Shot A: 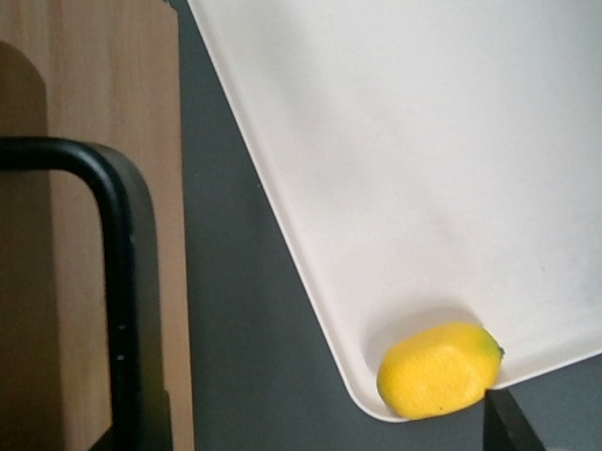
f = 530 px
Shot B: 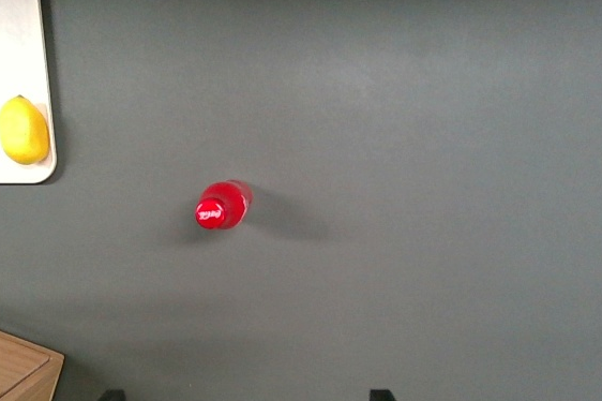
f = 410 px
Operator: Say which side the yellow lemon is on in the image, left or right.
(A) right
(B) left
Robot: B
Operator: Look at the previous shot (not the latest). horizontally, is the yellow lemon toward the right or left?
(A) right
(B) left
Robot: A
